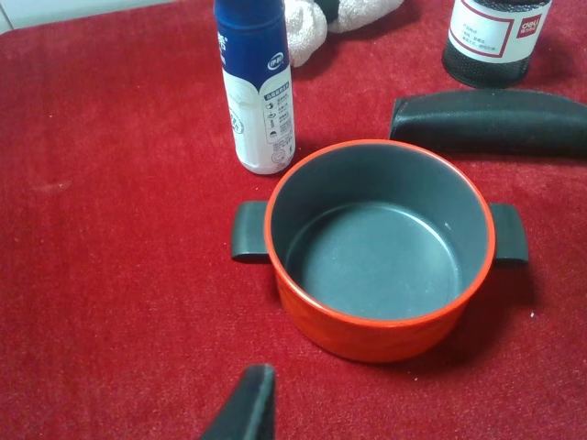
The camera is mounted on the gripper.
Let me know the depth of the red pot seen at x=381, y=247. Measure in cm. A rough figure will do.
about 40 cm

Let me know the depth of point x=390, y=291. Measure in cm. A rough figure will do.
about 38 cm

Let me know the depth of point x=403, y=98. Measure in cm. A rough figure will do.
about 46 cm

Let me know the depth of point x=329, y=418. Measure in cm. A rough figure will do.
about 35 cm

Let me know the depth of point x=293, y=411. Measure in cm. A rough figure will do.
about 35 cm

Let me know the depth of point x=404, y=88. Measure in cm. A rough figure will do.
about 52 cm

